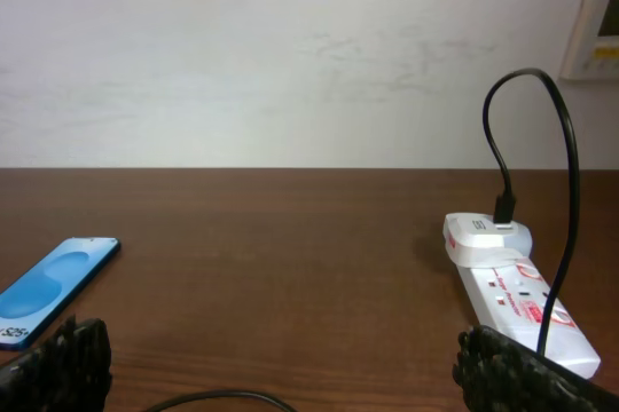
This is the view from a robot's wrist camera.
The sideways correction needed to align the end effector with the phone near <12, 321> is 25 centimeters to the left.
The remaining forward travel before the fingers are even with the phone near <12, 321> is 18 centimeters.
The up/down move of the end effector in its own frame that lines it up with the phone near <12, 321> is 16 centimeters down.
